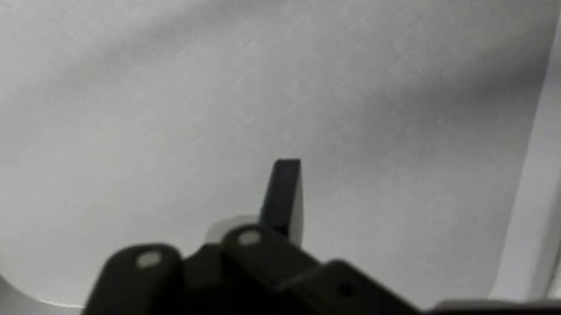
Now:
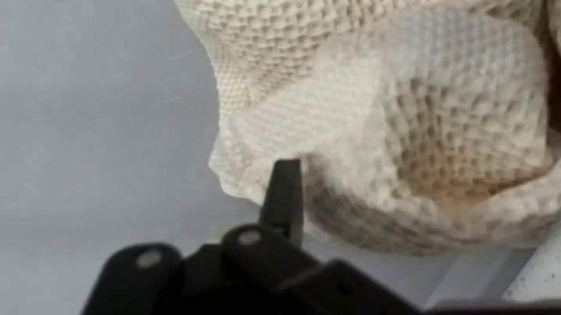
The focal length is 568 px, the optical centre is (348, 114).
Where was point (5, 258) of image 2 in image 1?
[93, 83]
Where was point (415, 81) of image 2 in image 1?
out of view
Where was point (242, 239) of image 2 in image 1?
on the gripper
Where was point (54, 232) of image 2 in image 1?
[124, 31]
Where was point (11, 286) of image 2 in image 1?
[113, 115]
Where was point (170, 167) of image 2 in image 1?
out of view
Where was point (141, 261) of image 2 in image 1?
on the gripper
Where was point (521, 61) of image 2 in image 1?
out of view
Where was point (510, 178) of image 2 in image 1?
out of view
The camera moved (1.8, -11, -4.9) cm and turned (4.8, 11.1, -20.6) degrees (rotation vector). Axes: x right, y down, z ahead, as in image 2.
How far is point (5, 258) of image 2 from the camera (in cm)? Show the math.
Same point in image 1: (93, 83)
Lens distortion: small
With the camera's turn undone = (93, 83) rotated by (-4.8, -11.1, 20.6) degrees = (-26, 11)
Shift in y = 11 - 258 = -247 px
Pixels from centre = 11 - 114 = -103 px
Depth = (focal length · move down - pixels from centre · move ahead) / shift = (568 · (-11) - (-103) · (-4.9)) / (-247) = (-6248 - 504.7) / (-247) = -6752.7 / (-247) = 27.3 cm
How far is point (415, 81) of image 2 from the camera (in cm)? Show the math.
Same point in image 1: out of view, so can't triangulate
Depth by eye ≈ 13.8 cm
